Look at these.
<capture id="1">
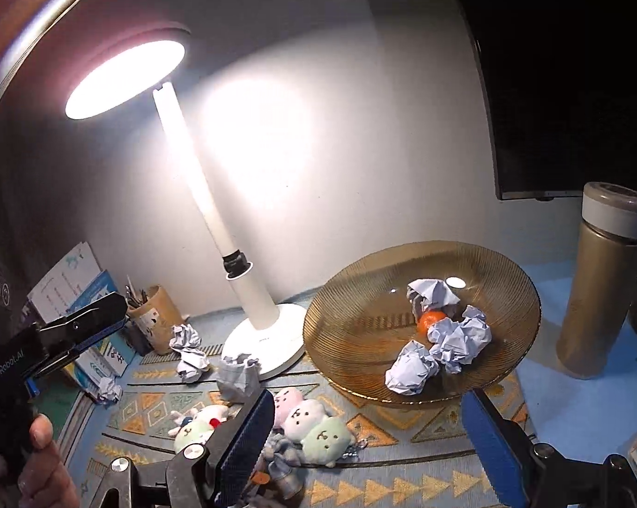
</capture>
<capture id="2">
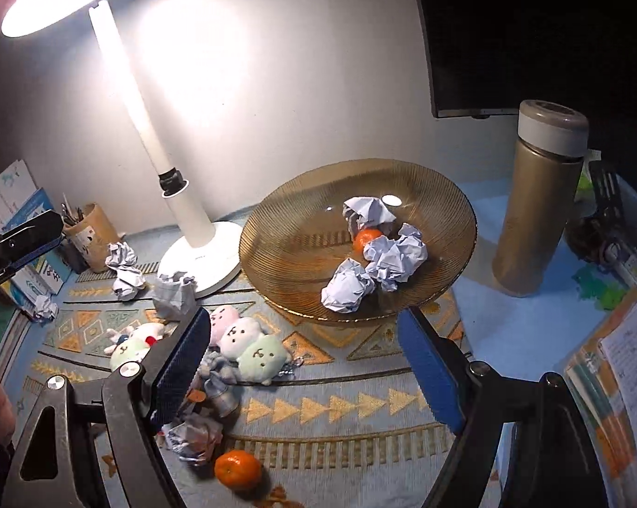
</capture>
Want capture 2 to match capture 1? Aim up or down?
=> up
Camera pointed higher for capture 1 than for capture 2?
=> yes
